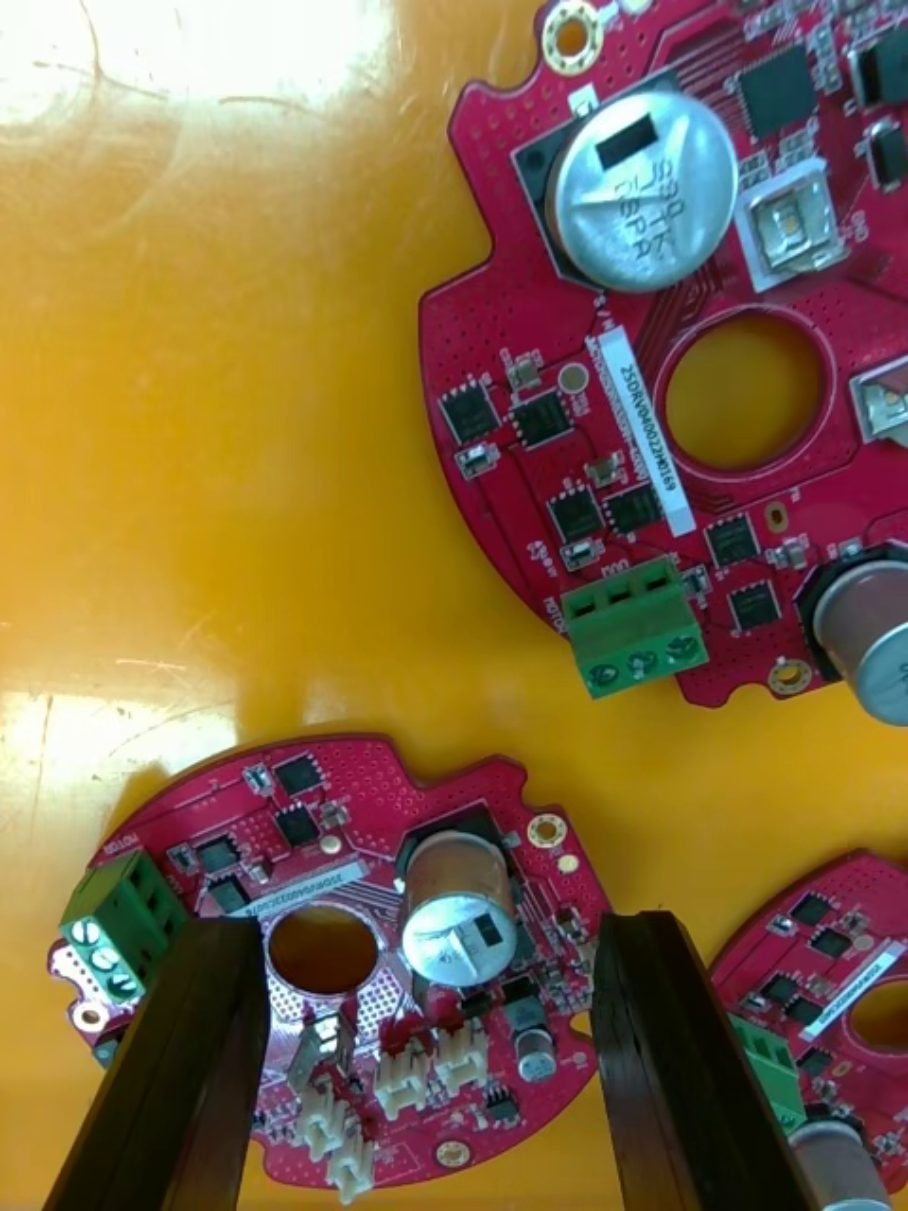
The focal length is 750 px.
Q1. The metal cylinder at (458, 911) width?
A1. 1.5 centimetres

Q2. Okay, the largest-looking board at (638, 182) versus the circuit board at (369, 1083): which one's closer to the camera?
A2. the largest-looking board

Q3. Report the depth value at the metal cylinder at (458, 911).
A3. 10.0 centimetres

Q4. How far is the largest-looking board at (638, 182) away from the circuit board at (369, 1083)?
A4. 14.0 centimetres

